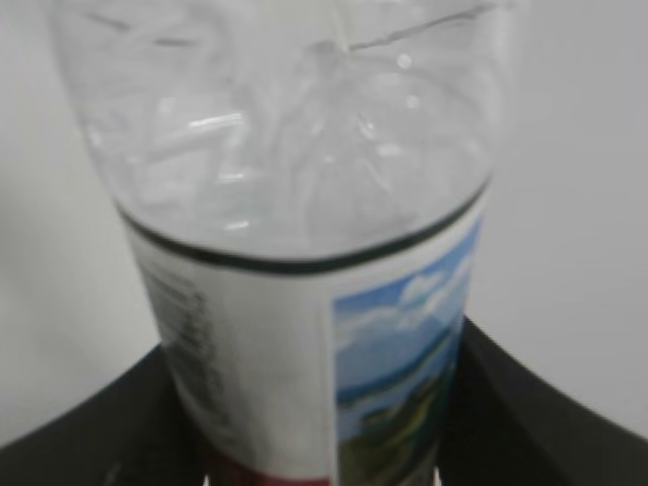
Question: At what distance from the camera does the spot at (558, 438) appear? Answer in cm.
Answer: 6.5

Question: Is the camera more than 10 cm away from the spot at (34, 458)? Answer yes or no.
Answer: no

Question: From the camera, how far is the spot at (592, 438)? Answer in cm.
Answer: 6.5

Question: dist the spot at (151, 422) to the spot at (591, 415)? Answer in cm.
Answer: 6.3

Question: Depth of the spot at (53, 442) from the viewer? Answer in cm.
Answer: 6.6

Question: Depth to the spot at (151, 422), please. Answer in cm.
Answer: 7.2

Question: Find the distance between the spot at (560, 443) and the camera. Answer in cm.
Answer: 6.4

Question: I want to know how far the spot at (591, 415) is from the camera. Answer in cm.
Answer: 7.2

